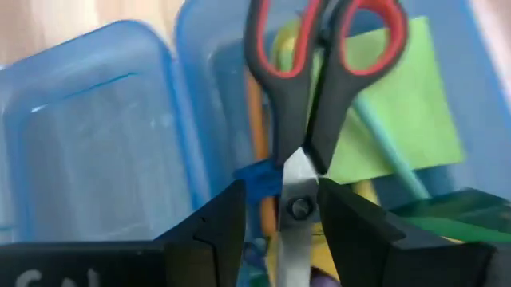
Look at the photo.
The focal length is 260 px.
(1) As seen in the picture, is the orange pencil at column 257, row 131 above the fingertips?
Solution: Yes.
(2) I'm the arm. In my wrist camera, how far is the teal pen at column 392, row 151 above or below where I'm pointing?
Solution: Roughly 1.0 cm up.
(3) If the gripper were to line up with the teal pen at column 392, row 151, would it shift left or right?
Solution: Right, I think.
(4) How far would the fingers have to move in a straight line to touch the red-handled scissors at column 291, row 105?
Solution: The gap is 3.6 cm.
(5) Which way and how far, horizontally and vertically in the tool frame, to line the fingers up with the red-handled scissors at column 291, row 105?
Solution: Go 0.4 cm right and 3.4 cm up.
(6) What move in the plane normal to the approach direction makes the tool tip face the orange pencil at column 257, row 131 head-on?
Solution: 1.1 cm left and 1.5 cm up, roughly.
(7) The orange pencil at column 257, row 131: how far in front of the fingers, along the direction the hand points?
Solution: It's 3.8 cm.
